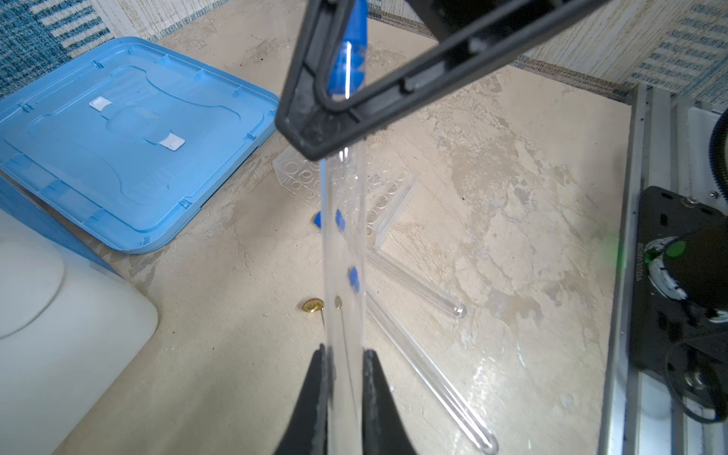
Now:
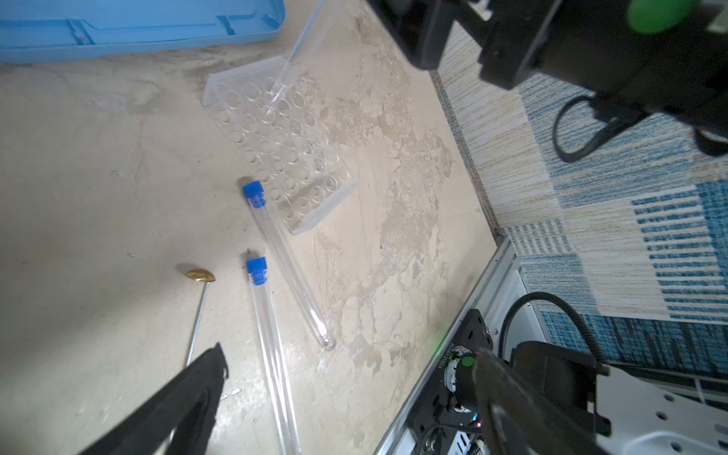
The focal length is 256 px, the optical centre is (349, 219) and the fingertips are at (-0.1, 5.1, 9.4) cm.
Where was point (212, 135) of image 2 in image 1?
[276, 207]
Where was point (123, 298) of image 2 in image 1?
[273, 346]
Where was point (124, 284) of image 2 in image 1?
[270, 336]
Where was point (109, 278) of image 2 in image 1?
[259, 337]
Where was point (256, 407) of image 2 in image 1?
[417, 397]
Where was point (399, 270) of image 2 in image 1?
[500, 206]
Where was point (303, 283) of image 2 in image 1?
[403, 269]
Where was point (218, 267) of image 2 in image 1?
[324, 293]
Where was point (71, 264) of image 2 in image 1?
[236, 338]
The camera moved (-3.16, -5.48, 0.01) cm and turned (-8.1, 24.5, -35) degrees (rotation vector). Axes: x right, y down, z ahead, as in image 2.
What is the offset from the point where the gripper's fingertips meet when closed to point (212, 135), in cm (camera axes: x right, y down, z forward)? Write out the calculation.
In image 1: (276, 207)
Lens distortion: small, but non-square pixels can throw off triangulation
Depth by eye ~ 21.7 cm
Right of the camera ~ -11.6 cm
Down from the camera ~ -6.6 cm
From the fingertips = (right, down, depth) - fingertips = (-11.6, -6.6, 21.7) - (-0.1, 5.1, 9.4) = (-11.5, -11.7, 12.3) cm
Would closing now pinch that exact spot? no
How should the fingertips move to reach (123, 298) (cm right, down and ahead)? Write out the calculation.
In image 1: (273, 346)
Lens distortion: small
Corrected for the turn = (273, 346) rotated by (8.1, -24.5, 35) degrees = (68, 217)
Shift in y = 217 - 298 = -81 px
Pixels from centre = 217 - 219 = -2 px
Depth = (focal length * move down - pixels from centre * move ahead) / shift = (256 * (-5.48) - (-2) * 0.01) / (-81) = (-1402.88 - (-0.02)) / (-81) = -1402.86 / (-81) = 17.3 cm
Right of the camera ~ -15.3 cm
Down from the camera ~ 5.0 cm
From the fingertips = (right, down, depth) - fingertips = (-15.3, 5.0, 17.3) - (-0.1, 5.1, 9.4) = (-15.2, -0.1, 7.9) cm
Would closing now pinch that exact spot? no
